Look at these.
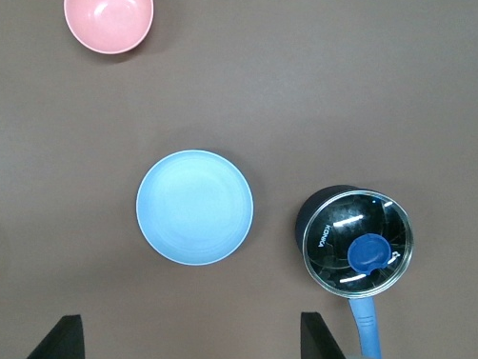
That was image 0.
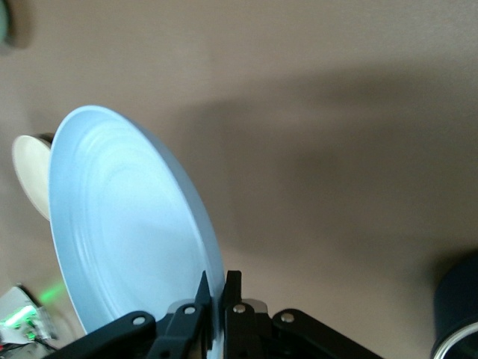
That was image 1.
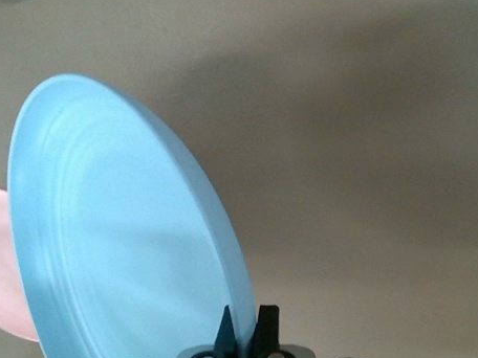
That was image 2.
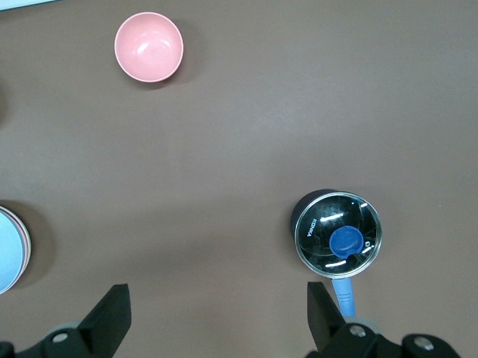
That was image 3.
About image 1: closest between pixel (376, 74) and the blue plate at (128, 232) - The blue plate at (128, 232)
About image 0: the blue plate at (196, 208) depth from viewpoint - 64 cm
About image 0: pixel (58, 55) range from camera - 60 cm
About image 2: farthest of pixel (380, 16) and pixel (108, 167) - Pixel (380, 16)
